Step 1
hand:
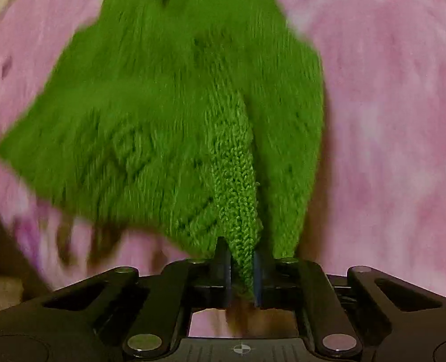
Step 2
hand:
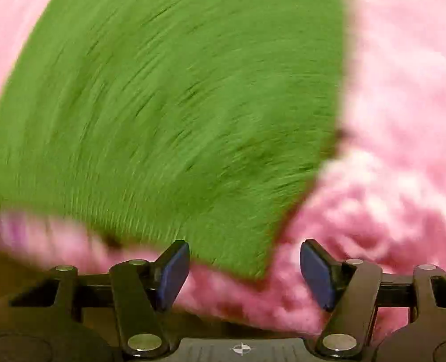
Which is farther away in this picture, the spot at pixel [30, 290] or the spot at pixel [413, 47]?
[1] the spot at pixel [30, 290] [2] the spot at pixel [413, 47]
[2] the spot at pixel [413, 47]
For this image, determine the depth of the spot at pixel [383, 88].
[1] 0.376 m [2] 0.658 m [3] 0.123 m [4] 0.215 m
[4] 0.215 m
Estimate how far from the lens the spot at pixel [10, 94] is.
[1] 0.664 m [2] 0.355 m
[2] 0.355 m
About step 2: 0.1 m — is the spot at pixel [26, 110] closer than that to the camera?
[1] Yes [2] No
[2] No
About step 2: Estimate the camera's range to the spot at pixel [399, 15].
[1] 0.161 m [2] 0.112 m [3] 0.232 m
[3] 0.232 m
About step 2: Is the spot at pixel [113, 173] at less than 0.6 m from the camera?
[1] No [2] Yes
[2] Yes
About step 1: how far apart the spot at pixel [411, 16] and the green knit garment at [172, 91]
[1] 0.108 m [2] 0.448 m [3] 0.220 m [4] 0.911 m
[3] 0.220 m
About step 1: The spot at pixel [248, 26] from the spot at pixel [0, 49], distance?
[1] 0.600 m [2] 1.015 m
[1] 0.600 m
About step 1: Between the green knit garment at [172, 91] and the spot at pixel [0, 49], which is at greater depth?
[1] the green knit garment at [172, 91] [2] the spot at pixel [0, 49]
[2] the spot at pixel [0, 49]
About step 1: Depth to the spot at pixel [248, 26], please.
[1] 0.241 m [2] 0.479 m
[1] 0.241 m
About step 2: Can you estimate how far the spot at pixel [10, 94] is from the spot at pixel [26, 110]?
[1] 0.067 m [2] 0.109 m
[1] 0.067 m
